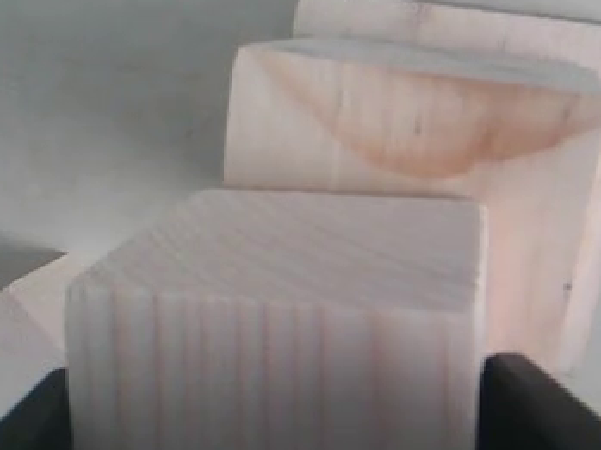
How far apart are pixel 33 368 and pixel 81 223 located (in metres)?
0.058

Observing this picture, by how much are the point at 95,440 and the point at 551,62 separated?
0.128m

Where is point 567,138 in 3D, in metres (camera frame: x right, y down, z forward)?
(0.041, -0.013, 0.133)

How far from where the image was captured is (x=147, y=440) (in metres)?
0.098

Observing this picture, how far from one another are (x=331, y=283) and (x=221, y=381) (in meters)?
0.017

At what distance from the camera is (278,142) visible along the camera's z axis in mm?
146

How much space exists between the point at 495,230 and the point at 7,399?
0.717ft

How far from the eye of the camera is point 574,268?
0.138 metres

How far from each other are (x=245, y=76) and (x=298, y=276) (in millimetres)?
55

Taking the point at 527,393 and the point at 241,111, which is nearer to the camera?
the point at 527,393

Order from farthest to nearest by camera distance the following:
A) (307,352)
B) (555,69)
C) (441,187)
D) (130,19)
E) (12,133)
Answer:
(12,133), (130,19), (555,69), (441,187), (307,352)

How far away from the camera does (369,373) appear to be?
0.093m

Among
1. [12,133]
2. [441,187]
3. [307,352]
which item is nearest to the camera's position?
[307,352]

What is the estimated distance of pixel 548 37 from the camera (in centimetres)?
18.7

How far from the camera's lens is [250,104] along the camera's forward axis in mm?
145

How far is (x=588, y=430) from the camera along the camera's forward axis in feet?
0.314

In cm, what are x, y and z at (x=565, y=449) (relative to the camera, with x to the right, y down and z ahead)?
(2.8, 2.3, 9.2)

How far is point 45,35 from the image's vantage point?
0.308 metres

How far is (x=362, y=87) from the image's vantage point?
5.50 inches

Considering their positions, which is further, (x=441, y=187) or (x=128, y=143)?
(x=128, y=143)

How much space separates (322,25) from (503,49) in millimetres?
42

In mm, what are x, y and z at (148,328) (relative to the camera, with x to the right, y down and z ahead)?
(-17, 12, 95)

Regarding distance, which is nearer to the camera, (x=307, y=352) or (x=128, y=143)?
(x=307, y=352)
